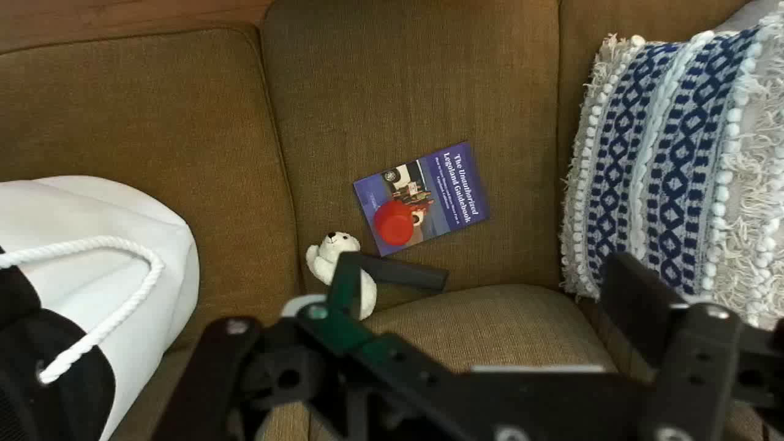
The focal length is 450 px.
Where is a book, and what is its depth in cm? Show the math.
Location: (423, 201)
Edge pixels: (366, 219), (478, 179)
Apparent size = sqrt((478 - 366)^2 + (219 - 179)^2) = 119 px
True size ≈ 22.7 cm
Distance = focal length * true size / apparent size = 450 * 22.7 / 119 = 85.8 cm
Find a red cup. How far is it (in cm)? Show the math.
Location: (393, 222)
Edge pixels: (393, 200), (393, 245)
Apparent size = 245 - 200 = 45 px
True size ≈ 8.5 cm
Distance = focal length * true size / apparent size = 450 * 8.5 / 45 = 85.0 cm
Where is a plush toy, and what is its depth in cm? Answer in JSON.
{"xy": [339, 242], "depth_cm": 81.3}
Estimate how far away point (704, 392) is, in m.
0.081
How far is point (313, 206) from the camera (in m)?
0.855
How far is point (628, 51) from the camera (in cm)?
76.0
